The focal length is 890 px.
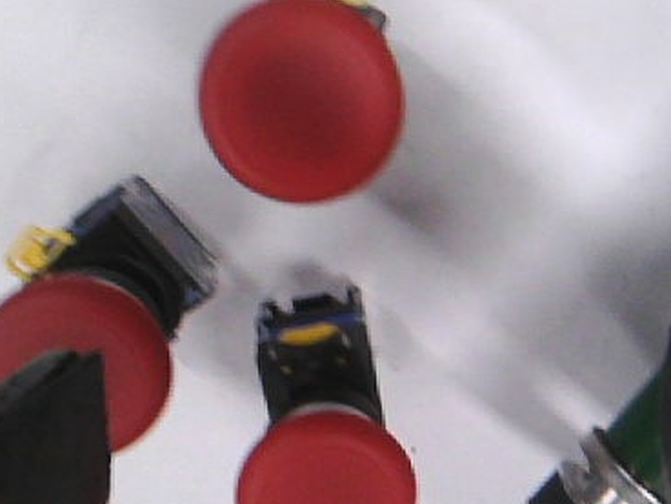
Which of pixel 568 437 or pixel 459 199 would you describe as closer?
pixel 459 199

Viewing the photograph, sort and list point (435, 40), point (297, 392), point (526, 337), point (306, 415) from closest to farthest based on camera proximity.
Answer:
point (306, 415)
point (297, 392)
point (435, 40)
point (526, 337)

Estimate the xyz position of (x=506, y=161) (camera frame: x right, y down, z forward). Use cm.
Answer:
(4.7, -2.5, 24.4)

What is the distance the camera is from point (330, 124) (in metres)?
0.17

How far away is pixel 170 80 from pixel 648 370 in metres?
0.16

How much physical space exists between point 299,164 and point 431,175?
0.08 meters

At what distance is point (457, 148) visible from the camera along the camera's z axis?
0.797 feet

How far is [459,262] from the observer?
253 millimetres

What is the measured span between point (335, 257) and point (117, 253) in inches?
2.61

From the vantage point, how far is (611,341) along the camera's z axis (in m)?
0.26

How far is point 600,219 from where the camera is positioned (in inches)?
9.84

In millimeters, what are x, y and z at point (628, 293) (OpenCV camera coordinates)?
(85, 12, 257)

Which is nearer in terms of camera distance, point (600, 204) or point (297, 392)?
point (297, 392)

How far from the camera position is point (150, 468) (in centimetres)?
27.2

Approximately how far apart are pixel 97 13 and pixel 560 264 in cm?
14.4

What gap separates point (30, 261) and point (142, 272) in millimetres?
28

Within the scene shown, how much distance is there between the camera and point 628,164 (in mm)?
245

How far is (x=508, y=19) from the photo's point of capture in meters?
0.23

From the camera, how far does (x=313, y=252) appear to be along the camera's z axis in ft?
0.83

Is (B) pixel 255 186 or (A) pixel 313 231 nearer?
(B) pixel 255 186

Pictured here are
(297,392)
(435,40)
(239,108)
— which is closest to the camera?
(239,108)

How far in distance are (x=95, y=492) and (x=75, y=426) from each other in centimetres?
1.2

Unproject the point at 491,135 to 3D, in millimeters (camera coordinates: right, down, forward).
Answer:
(43, -32, 242)
